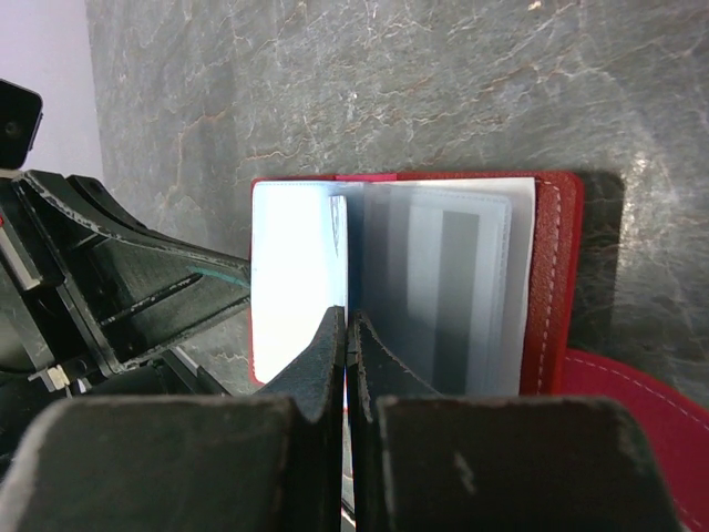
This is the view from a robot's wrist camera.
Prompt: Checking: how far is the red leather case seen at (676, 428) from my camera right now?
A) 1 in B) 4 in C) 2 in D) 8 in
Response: B

